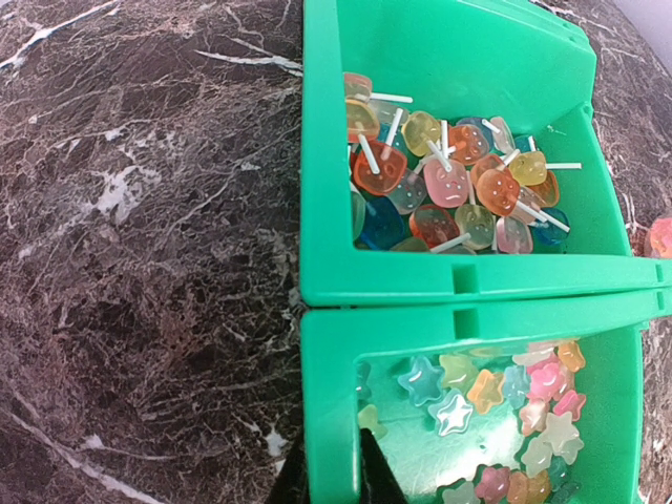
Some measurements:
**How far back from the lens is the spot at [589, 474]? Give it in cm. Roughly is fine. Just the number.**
13

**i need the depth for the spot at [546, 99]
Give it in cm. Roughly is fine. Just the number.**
16

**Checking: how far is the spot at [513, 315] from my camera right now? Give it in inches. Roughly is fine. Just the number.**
3

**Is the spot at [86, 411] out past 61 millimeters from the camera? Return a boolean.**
true

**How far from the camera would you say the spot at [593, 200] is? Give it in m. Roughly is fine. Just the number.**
0.15

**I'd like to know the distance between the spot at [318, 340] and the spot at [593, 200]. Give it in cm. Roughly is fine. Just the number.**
17

